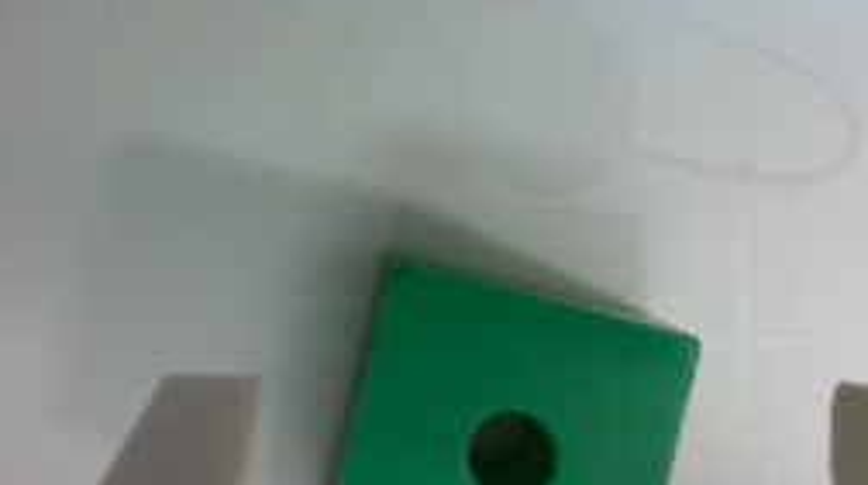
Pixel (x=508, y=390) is 2.8 cm above the table.
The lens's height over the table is 22.6 cm.
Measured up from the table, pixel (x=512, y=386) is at 2.8 cm.
